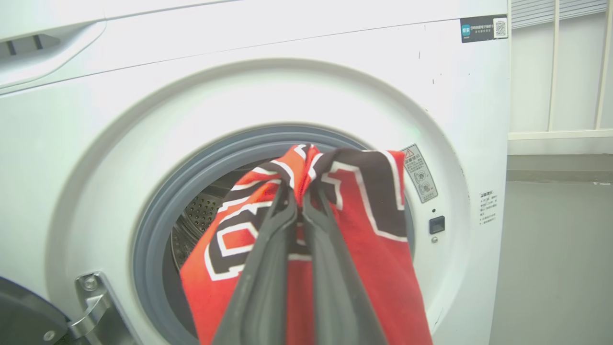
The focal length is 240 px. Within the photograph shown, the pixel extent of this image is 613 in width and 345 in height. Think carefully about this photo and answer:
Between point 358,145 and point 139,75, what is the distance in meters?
0.214

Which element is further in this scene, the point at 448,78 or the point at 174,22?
the point at 448,78

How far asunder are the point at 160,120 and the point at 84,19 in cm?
9.5

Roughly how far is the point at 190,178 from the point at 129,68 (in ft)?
0.361

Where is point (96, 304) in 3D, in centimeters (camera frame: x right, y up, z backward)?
(-21.6, -14.4, -23.5)

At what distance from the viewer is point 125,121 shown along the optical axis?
20.8cm

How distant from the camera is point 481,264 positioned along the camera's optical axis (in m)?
0.332

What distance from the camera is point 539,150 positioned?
4.885 ft

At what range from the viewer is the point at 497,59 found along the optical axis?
26.1cm

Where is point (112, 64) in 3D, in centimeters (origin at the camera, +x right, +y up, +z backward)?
(-16.0, 8.5, -19.2)

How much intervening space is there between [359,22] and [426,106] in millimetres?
112

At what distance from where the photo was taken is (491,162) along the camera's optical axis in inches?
11.49

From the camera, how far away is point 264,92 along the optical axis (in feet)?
0.765

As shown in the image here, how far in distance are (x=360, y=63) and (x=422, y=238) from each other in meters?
0.245

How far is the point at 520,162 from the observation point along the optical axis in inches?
55.83

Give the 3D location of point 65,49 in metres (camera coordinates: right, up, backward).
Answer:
(-0.195, 0.095, -0.184)

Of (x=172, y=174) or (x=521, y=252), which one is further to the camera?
(x=521, y=252)

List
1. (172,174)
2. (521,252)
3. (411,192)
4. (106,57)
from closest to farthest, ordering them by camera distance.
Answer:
1. (106,57)
2. (172,174)
3. (411,192)
4. (521,252)

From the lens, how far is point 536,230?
919mm

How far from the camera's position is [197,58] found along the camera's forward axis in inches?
8.03

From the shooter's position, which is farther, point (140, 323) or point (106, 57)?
point (140, 323)

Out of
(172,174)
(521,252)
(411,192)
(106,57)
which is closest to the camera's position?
(106,57)

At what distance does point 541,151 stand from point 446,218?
1.790 meters
